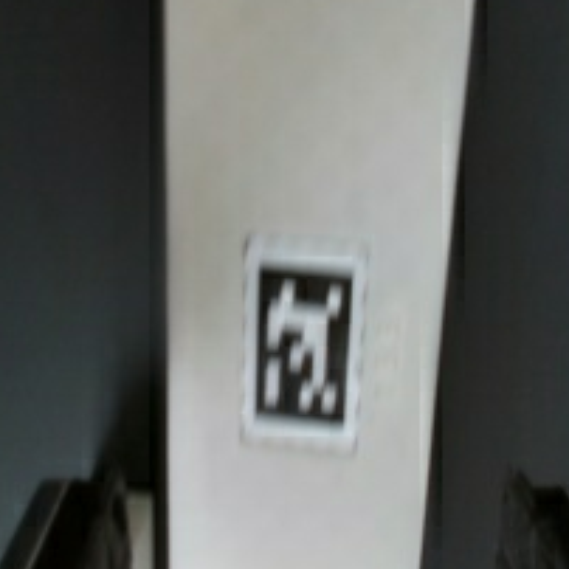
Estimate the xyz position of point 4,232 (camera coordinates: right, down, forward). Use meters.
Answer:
(-0.082, -0.009, 0.131)

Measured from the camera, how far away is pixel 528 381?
0.132m

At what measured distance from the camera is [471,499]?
0.140 metres

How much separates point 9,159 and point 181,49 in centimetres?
6.4

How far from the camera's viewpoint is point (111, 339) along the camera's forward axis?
0.135m

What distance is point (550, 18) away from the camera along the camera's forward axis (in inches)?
4.47

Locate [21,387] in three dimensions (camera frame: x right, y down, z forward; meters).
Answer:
(-0.082, 0.018, 0.140)

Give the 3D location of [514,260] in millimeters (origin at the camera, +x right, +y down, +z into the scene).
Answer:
(65, -4, 126)

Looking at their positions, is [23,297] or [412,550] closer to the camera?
[412,550]

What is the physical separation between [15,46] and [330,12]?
88 millimetres

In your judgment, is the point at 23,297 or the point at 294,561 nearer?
the point at 294,561

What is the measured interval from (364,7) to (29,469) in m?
0.130

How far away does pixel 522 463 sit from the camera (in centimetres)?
13.7

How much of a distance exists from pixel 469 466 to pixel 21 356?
0.139m

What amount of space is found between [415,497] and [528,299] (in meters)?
0.050

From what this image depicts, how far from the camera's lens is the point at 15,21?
4.73 inches

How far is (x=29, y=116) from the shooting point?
12.5 centimetres

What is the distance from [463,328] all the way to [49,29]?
0.409 feet

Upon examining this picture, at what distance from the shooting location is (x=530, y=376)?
5.18 inches

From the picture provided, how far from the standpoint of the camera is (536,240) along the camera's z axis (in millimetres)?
124

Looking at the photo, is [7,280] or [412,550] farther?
[7,280]
